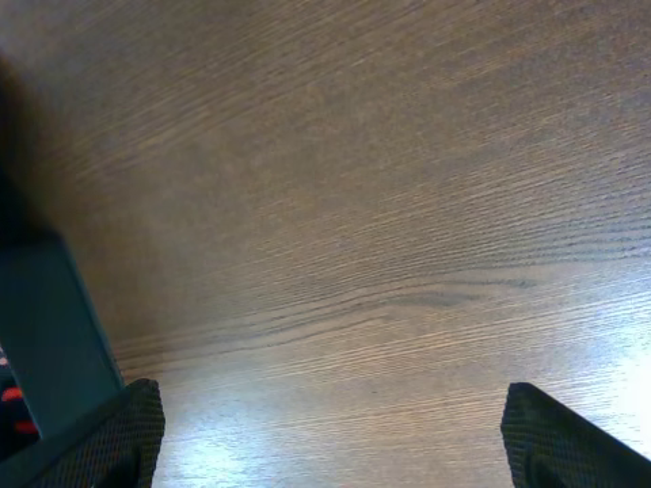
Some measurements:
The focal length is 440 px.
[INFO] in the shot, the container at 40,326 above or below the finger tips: above
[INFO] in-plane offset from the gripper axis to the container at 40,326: 232 mm to the left, 132 mm down
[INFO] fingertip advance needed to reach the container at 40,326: 213 mm
